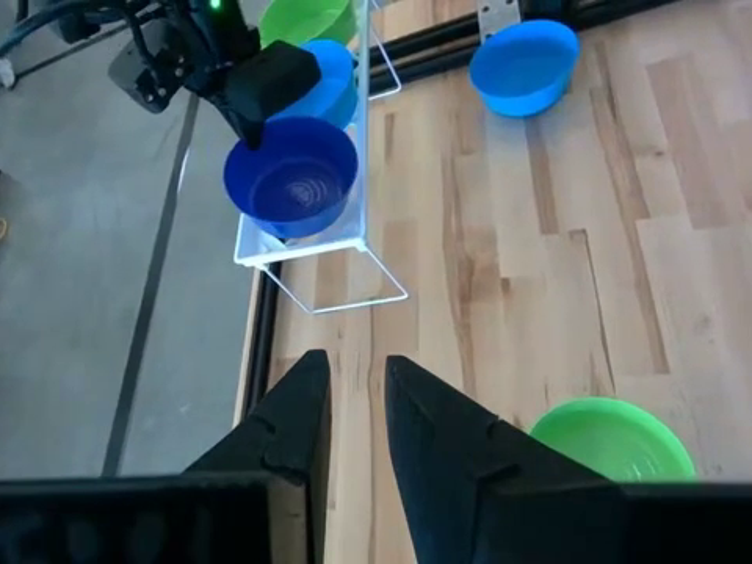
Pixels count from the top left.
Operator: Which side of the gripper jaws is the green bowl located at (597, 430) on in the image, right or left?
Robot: right
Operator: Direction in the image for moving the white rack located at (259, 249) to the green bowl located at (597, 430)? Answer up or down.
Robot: down
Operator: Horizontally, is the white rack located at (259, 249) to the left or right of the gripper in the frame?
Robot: left
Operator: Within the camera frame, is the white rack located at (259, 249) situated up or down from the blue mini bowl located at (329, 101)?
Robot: down
